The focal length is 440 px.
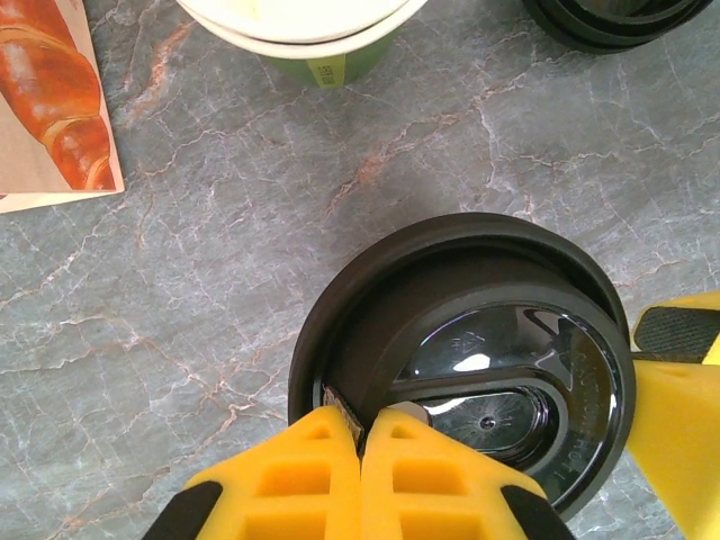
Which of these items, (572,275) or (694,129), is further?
(694,129)

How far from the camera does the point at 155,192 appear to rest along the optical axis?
8.88 inches

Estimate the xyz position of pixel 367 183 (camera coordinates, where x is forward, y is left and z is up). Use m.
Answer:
(0.225, -0.006, 0.044)

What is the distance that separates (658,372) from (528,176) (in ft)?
0.473

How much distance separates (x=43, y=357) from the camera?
0.795 ft

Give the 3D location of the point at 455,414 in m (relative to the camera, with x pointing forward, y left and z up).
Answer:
(0.101, -0.023, -0.033)

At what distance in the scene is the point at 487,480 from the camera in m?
0.064

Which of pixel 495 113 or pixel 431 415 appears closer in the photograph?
pixel 431 415

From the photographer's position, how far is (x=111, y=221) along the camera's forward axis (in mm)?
228

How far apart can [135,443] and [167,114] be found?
0.184 meters

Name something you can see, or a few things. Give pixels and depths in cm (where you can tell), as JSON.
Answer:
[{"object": "spare lid", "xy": [613, 14]}, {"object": "black lid", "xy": [450, 293], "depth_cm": 8.7}]

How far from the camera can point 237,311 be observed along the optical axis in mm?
238

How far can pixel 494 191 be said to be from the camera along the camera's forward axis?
227mm

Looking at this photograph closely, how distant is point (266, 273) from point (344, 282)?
0.462ft

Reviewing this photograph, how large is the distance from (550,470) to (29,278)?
0.258 m

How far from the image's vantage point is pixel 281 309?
0.238 metres

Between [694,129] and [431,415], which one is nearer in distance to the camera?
[431,415]

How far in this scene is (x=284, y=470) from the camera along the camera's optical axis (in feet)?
0.237
